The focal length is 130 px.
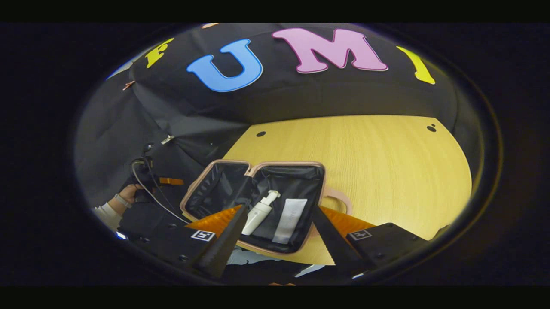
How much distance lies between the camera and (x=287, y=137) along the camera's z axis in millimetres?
530

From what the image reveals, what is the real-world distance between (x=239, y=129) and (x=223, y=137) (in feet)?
0.386

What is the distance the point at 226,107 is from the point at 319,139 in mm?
498

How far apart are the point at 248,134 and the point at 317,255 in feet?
2.189

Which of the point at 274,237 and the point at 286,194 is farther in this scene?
the point at 286,194

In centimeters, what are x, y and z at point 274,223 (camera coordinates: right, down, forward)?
(-0.1, 16.9, 30.0)

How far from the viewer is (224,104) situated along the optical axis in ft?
1.838

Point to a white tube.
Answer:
(290, 219)

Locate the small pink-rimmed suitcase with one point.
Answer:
[320, 180]

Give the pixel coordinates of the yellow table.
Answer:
[378, 163]

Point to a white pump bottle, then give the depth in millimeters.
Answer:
[260,210], 313 millimeters

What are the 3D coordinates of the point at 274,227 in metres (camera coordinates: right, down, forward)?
(-0.002, 0.179, 0.292)

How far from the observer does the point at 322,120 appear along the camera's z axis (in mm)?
540

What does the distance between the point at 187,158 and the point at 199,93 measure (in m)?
0.497

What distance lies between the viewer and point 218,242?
0.224 ft

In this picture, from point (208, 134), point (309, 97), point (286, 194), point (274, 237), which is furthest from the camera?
point (208, 134)

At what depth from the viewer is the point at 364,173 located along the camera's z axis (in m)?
0.301

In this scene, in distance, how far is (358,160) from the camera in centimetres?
33.7

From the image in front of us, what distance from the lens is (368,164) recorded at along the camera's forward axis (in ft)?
1.023

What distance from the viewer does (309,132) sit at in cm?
50.7

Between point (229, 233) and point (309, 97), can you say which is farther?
point (309, 97)
